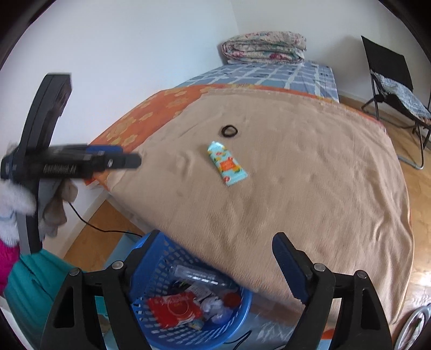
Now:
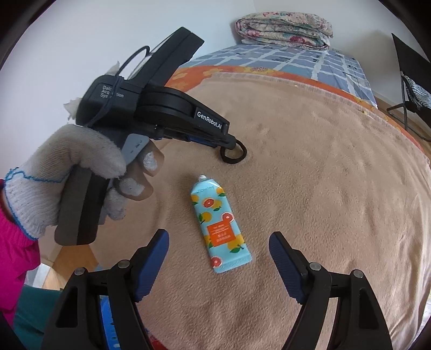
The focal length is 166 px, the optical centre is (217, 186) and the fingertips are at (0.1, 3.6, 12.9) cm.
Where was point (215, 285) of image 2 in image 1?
[227, 193]
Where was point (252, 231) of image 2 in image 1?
[245, 165]
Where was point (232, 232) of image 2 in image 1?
[234, 163]
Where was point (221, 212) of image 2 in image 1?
[226, 156]
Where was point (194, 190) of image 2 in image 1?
[209, 148]
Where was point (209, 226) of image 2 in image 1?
[220, 162]
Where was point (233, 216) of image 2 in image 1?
[233, 157]
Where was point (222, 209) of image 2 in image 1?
[226, 155]
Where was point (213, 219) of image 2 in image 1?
[222, 159]
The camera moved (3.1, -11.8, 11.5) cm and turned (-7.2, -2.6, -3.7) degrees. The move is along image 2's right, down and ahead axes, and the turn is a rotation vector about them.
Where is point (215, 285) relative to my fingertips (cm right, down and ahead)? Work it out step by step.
Same point in image 1: (227, 193)
Lens distortion: too large to triangulate
Depth ≈ 14.0 cm
Right of the camera ≈ -0.2 cm
Down from the camera ≈ 9.5 cm
Offset = (right, down, depth) − fingertips = (-0.2, 9.5, 14.0) − (0.1, 3.6, 12.9) = (-0.3, 5.9, 1.1) cm
Is that point where the fingertips would close? no
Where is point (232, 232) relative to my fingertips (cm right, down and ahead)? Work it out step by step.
Same point in image 1: (234, 163)
Lens distortion: small
Corrected for the turn = (234, 163) rotated by (7.2, 2.6, 3.7) degrees = (244, 142)
Shift in y = 142 − 232 = -90 px
Pixels from centre = 142 − 186 = -44 px
Depth = (focal length × move down − pixels from centre × move ahead) ÷ shift = (166 × (-11.8) − (-44) × 11.5) ÷ (-90) = (-1958.8 − (-506)) ÷ (-90) = -1452.8 ÷ (-90) = 16.1 cm
Right of the camera = (x − centre x) × depth ÷ focal length = (232 − 217) × 16.1 ÷ 166 = 1.5 cm
Down from the camera = (y − centre y) × depth ÷ focal length = (232 − 186) × 16.1 ÷ 166 = 4.5 cm
Offset = (right, down, depth) − fingertips = (1.5, 4.5, 16.1) − (0.1, 3.6, 12.9) = (1.4, 0.9, 3.2) cm
Is that point where the fingertips would close? no
